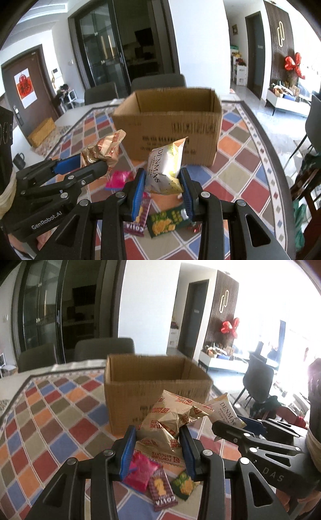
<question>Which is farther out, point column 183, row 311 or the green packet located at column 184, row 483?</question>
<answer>Point column 183, row 311.</answer>
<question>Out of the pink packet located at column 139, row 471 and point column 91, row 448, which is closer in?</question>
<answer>The pink packet located at column 139, row 471.</answer>
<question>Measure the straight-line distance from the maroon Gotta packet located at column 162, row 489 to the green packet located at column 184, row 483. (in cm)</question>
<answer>About 4.6 cm.</answer>
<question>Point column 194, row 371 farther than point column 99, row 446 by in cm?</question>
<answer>About 9.4 cm.</answer>
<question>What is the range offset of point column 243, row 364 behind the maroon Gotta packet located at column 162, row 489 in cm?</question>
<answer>About 243.2 cm.</answer>
